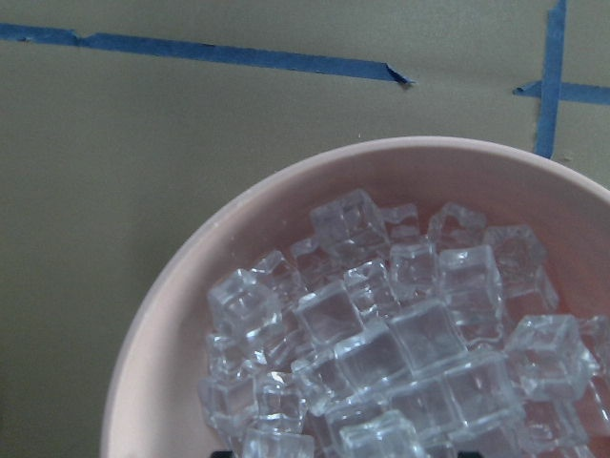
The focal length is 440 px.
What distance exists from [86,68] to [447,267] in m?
0.226

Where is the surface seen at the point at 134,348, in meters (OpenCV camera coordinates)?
(-0.056, 0.039, 0.143)

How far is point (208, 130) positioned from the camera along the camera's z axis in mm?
248

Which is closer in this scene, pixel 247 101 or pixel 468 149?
pixel 468 149

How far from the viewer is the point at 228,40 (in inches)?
9.89

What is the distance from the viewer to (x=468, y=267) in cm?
17.6

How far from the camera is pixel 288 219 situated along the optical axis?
181mm

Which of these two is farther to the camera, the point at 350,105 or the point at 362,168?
the point at 350,105

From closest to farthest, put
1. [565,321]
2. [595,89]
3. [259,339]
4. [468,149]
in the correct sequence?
[468,149], [565,321], [259,339], [595,89]

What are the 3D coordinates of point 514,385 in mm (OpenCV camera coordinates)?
(79, 60, 168)

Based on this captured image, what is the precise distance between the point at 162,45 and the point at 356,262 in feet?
0.557

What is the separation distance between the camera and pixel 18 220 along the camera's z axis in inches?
9.81

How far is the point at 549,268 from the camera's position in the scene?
0.608 feet

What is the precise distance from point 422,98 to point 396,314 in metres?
0.127

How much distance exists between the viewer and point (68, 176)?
0.250 meters

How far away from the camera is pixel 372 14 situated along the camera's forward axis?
24.9cm

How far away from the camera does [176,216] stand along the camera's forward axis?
24.5 cm

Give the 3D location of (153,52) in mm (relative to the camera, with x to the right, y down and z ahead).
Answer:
(-87, -100, 252)

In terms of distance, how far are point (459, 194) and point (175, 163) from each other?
15.4 cm

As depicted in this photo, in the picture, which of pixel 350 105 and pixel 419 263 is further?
pixel 350 105

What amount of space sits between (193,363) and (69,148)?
151 mm

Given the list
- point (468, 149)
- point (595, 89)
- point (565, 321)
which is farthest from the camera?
point (595, 89)

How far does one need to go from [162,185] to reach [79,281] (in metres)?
0.070
